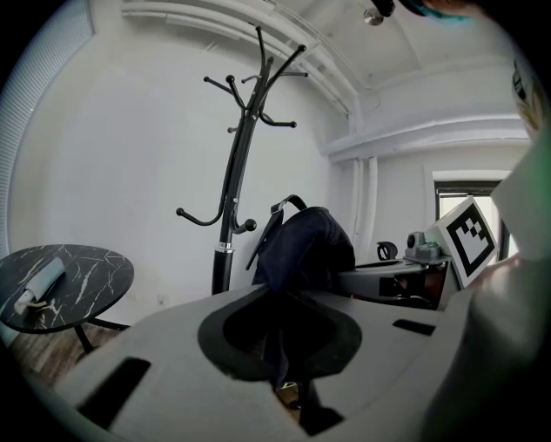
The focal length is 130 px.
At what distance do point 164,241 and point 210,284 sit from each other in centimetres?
45.7

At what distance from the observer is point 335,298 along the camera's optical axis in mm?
76

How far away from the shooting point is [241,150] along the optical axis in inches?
12.35

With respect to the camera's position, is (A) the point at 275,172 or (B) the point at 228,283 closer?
(B) the point at 228,283

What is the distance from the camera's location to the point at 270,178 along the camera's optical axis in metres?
1.104

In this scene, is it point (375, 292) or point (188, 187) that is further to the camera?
point (188, 187)

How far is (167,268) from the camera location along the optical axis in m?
0.721

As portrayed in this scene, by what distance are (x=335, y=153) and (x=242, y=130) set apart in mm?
1590

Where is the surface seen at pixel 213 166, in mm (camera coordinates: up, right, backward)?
(385, -441, -847)

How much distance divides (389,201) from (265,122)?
5.188 ft

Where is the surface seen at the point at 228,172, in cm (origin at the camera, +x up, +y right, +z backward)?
(12.5, -12.0, -31.4)

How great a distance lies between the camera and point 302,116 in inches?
49.90

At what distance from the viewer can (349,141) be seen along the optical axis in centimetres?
120.9

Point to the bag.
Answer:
(305,247)

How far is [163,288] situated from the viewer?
2.299 ft

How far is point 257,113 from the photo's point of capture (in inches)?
12.35

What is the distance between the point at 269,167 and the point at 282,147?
270 millimetres

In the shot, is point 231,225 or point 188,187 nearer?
point 231,225
